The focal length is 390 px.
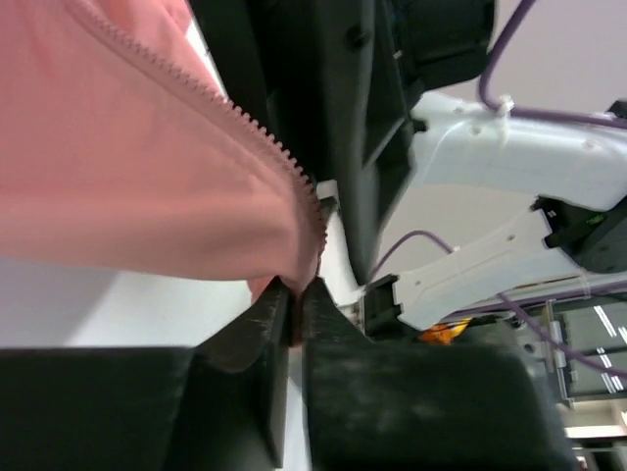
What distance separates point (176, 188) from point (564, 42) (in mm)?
670

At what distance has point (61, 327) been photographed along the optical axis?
0.848 ft

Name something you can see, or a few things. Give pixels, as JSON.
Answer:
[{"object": "pink fabric", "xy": [119, 147]}]

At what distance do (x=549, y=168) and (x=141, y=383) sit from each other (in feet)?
1.079

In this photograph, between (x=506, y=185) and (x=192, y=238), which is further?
(x=506, y=185)

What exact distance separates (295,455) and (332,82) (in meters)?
0.454

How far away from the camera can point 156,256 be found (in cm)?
12.9

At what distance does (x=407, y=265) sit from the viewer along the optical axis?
857 millimetres

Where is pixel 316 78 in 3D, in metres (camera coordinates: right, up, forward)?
(0.000, 0.057, 0.140)

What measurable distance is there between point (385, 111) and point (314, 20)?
0.050 meters

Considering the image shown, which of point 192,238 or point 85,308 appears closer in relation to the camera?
point 192,238

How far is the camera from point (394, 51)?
0.540 ft

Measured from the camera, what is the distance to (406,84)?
0.241 meters

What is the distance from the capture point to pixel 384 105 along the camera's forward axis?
0.546 feet

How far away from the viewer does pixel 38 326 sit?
0.246 m

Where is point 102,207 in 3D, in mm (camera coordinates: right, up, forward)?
(-73, 10, 129)

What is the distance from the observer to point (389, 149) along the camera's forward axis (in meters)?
0.177

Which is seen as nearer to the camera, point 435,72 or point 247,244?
point 247,244
